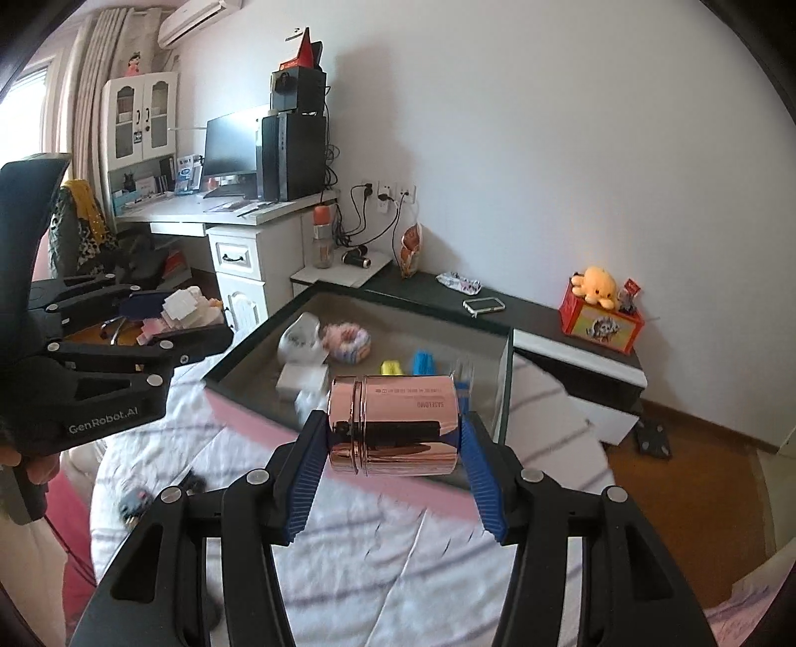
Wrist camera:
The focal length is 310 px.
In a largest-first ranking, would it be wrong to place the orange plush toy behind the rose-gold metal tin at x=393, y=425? yes
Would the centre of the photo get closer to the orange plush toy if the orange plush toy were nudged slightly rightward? no
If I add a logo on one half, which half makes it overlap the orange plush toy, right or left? right
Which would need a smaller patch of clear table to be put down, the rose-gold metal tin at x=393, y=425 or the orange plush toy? the rose-gold metal tin
